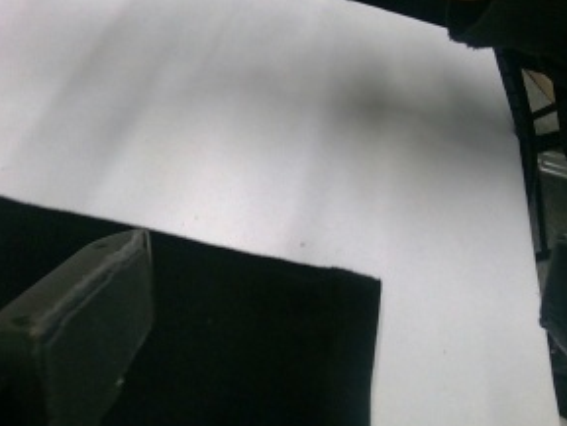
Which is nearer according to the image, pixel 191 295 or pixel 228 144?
pixel 191 295

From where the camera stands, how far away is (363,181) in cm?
22.2

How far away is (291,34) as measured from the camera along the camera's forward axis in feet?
0.91

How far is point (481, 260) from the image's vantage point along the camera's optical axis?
207mm

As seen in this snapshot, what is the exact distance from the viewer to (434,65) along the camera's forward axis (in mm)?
286

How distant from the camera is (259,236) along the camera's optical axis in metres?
0.20

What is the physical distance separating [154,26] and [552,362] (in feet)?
0.92

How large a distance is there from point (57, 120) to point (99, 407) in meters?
0.18

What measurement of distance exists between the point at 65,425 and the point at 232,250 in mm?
123

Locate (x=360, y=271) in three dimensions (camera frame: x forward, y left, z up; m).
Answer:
(0.193, -0.035, -0.027)

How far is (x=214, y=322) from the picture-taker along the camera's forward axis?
6.54 inches

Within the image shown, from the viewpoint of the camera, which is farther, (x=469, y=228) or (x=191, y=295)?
(x=469, y=228)

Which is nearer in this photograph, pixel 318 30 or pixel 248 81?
pixel 248 81

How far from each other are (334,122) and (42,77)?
154 millimetres

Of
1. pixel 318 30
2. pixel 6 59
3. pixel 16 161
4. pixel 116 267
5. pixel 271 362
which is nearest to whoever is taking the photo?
pixel 116 267

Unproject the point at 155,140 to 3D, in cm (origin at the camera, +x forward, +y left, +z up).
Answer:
(21.6, 6.3, 3.6)

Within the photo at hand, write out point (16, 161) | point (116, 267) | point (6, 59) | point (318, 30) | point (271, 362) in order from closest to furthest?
point (116, 267) → point (271, 362) → point (16, 161) → point (6, 59) → point (318, 30)

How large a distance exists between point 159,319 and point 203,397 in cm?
3.4

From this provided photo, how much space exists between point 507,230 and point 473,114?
85 mm

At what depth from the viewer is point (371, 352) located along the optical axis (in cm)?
17.2

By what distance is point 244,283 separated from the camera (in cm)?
17.7

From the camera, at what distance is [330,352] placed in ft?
0.54

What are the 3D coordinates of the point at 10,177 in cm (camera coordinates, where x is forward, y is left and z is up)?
(19.3, 11.8, 1.5)
